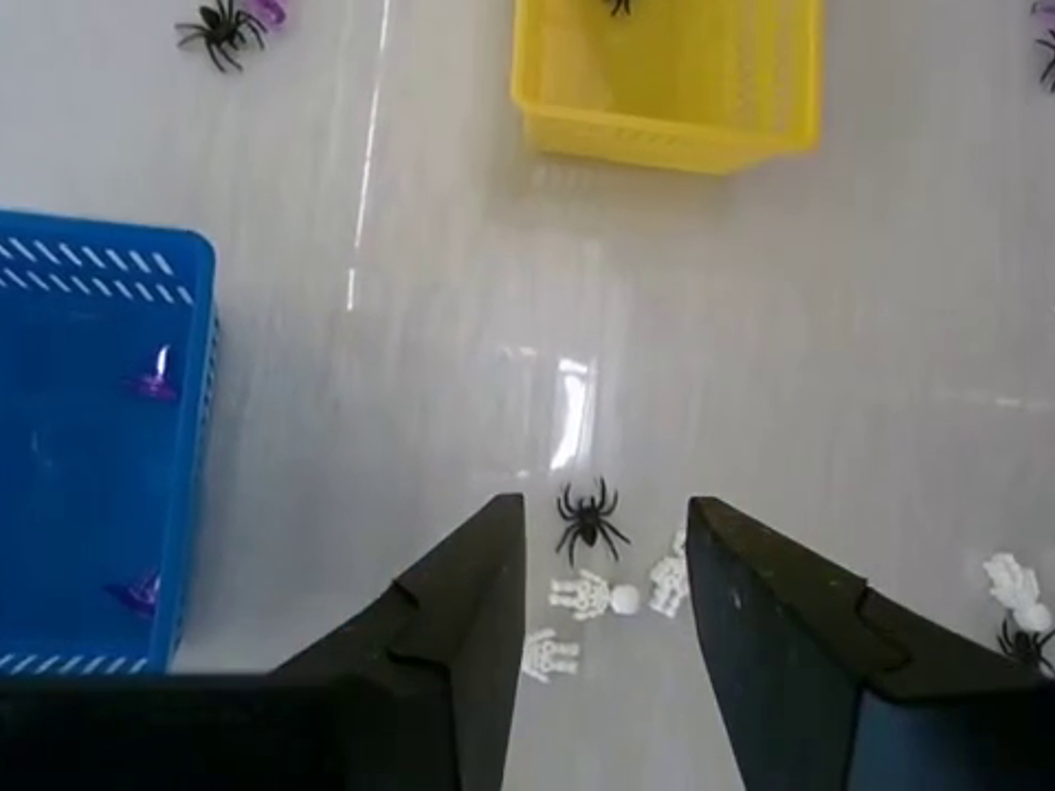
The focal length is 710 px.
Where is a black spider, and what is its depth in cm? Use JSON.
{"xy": [585, 515], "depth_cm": 28.5}
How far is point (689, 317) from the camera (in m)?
0.303
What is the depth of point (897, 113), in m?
0.330
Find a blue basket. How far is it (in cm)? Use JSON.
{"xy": [18, 471], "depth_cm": 25.3}
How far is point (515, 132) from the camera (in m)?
0.299
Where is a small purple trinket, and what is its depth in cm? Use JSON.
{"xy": [154, 387], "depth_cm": 26.1}
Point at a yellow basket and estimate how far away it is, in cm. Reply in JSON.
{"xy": [678, 86], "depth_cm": 30.8}
